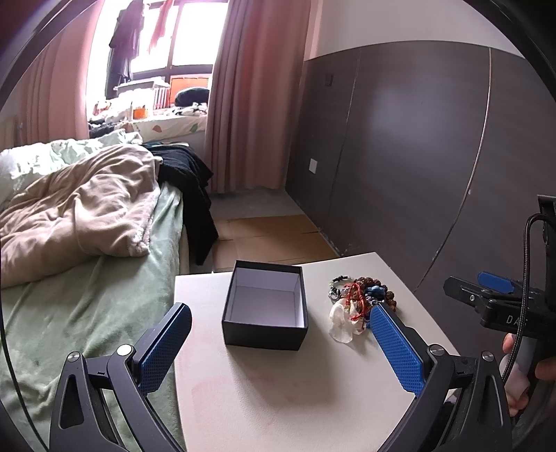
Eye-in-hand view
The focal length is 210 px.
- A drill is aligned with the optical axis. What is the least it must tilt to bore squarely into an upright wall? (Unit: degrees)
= 31
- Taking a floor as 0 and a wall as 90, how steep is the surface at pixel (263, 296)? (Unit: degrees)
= 3
